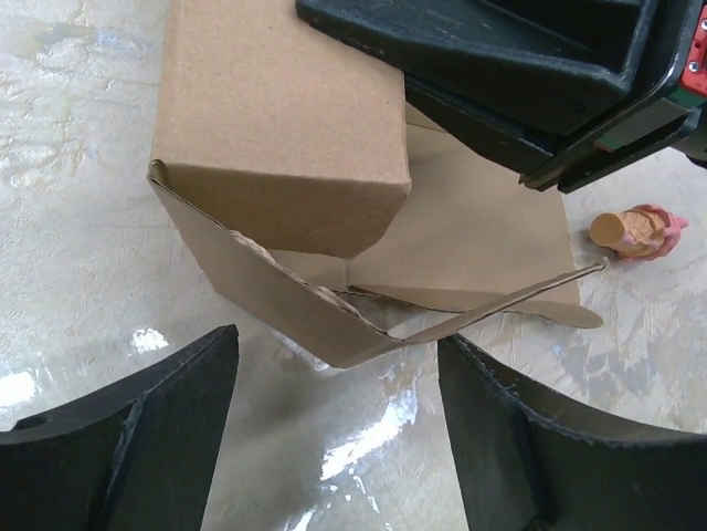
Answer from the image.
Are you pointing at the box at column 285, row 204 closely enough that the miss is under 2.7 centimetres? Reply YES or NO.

NO

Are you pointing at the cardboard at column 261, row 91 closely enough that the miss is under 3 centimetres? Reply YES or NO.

NO

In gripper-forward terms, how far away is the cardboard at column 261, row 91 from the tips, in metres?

approximately 0.020 metres

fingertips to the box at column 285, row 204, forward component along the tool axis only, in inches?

approximately 0.2 inches

